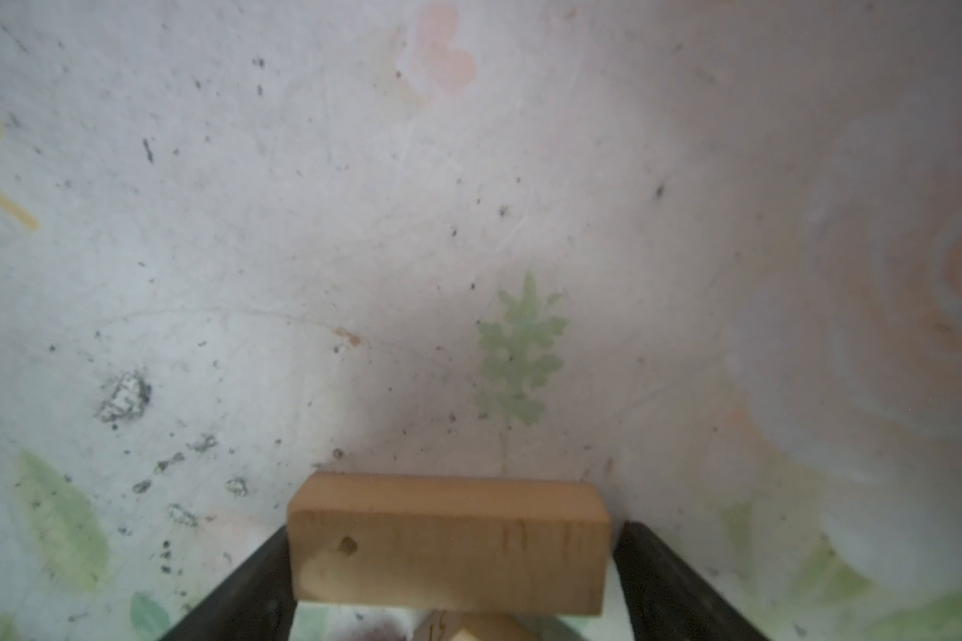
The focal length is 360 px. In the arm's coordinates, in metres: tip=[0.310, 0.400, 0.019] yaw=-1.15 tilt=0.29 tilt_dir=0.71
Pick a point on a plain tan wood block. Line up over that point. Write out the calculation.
Plain tan wood block: at (450, 541)
Where the gripper would land: (457, 543)
Gap right in the picture ≈ -0.002 m
Gap up in the picture ≈ 0.008 m
Picture right, in the arm's axes = (cos(yaw), sin(yaw)) = (cos(-1.15), sin(-1.15)) = (0.408, -0.913)
Picture up, in the arm's axes = (-sin(yaw), cos(yaw)) = (0.913, 0.408)
Move = gap right · picture right + gap up · picture up = -0.002 · (0.408, -0.913) + 0.008 · (0.913, 0.408) = (0.006, 0.005) m
Goal = tip + move = (0.310, 0.400) + (0.006, 0.005) = (0.316, 0.405) m
Distance to move = √(0.006² + 0.005²) = 0.008 m
Already lined up (within 0.02 m)? 0.008 < 0.02, so yes
